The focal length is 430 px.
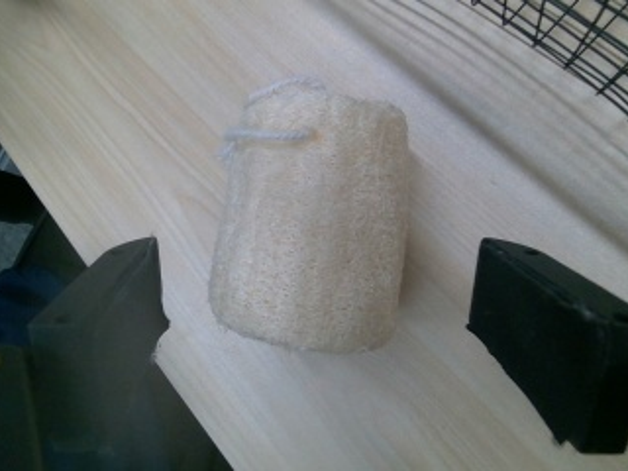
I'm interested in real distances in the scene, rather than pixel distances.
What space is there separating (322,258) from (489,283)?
4.5cm

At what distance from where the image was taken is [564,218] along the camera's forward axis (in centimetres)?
15.7

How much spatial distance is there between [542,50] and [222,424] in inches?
8.13

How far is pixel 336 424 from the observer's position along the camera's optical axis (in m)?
0.184

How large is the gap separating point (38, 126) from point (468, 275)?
25.8 centimetres

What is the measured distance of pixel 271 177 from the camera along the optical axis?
0.127 m

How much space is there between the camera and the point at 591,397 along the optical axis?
69 millimetres

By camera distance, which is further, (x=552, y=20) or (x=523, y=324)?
(x=552, y=20)

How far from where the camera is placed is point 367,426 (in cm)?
17.9

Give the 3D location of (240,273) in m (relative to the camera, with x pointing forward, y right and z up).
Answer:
(0.126, -0.022, -0.011)

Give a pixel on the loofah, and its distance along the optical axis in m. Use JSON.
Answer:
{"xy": [314, 236], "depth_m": 0.124}

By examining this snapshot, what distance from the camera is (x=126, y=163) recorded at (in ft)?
0.740

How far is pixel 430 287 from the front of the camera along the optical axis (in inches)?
6.75

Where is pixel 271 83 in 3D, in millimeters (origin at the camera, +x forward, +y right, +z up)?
(196, -20, 70)

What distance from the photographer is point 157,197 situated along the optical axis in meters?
0.218

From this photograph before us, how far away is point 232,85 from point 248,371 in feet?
0.449

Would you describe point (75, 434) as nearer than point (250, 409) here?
Yes

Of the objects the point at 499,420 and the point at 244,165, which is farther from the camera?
the point at 499,420
